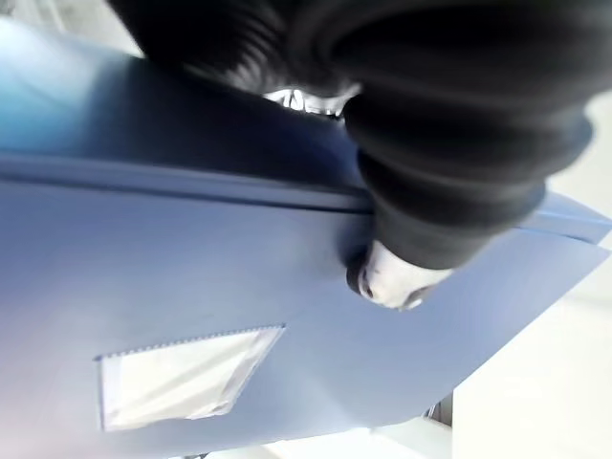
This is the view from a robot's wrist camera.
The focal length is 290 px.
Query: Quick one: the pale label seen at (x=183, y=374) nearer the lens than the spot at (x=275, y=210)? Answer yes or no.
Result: No.
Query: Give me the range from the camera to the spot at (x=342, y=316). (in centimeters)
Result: The estimated depth of the spot at (x=342, y=316) from the camera is 10.6 centimeters.
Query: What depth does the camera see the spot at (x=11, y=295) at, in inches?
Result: The spot at (x=11, y=295) sits 2.4 inches from the camera.
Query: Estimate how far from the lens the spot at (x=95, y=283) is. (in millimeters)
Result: The camera sees the spot at (x=95, y=283) at a depth of 66 millimeters.
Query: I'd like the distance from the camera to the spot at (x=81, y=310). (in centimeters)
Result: The estimated depth of the spot at (x=81, y=310) from the camera is 7.0 centimeters.
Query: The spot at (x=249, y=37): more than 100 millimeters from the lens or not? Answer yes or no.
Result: No.
